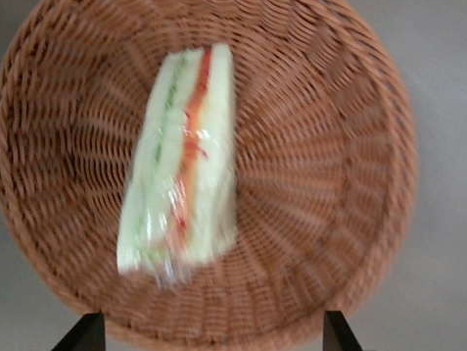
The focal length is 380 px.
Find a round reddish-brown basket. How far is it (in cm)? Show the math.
Pixel: (328, 113)
Opposite edges: (39, 273), (367, 26)
Apparent span = sqrt((367 - 39)^2 + (273 - 26)^2) = 411 px
Actual span: about 28.1 cm
Depth = focal length * actual span / apparent span = 380 * 28.1 / 411 = 26.0 cm
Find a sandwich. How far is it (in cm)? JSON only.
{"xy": [183, 171], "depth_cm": 21.3}
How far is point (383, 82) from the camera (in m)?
0.235
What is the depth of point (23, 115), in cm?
26.0
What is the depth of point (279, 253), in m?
0.304
